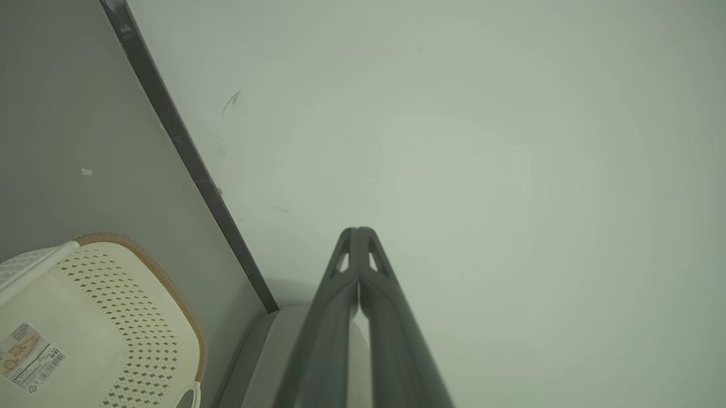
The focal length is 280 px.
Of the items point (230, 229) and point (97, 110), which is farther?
point (230, 229)

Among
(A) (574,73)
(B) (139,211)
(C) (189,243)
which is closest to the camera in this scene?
(A) (574,73)

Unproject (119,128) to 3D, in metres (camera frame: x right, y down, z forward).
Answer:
(-0.424, -0.122, 0.469)

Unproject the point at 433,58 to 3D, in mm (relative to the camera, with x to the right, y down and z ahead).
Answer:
(115, -227, 446)

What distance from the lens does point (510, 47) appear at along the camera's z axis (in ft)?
1.37

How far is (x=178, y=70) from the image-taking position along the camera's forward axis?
1.638ft

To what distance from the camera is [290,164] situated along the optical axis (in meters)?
0.59

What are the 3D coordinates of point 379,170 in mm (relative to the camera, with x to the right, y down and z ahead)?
(36, -56, 580)

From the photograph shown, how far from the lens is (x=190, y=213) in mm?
629

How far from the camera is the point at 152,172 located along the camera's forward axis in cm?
53.2

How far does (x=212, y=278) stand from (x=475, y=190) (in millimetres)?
650

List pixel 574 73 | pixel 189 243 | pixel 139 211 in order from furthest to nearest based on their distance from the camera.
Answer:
1. pixel 189 243
2. pixel 139 211
3. pixel 574 73

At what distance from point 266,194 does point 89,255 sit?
0.35 metres

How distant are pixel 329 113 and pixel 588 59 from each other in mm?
418

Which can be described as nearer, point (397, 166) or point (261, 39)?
point (261, 39)

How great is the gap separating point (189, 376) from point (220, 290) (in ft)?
1.10

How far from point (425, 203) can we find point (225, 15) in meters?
0.49

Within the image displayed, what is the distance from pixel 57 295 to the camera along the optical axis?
1.161ft

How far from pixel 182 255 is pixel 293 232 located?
24.8 cm

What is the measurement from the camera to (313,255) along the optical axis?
75.4 centimetres

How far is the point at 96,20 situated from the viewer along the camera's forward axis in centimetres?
42.6

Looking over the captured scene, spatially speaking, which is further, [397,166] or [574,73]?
[397,166]

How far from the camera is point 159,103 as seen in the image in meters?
0.54
